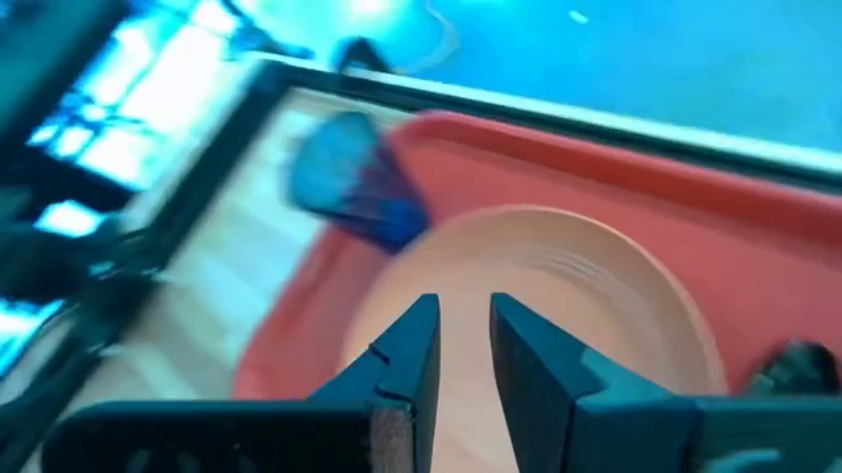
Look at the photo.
approach-axis distance from fingertips to the small faceted tumbler seen at column 351, row 185 = 19.9 centimetres
